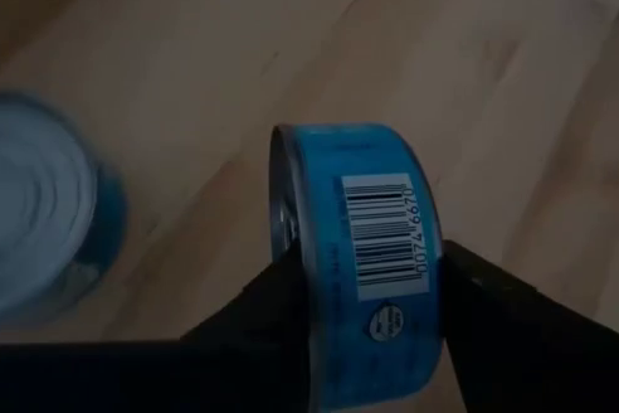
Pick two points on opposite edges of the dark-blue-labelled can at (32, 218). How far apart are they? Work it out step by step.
True size ≈ 8.8 cm
Edge pixels: (32, 98), (32, 322)
Apparent size = 322 - 98 = 224 px
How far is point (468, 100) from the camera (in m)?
0.222
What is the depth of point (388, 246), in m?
0.089
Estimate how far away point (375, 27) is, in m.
0.227
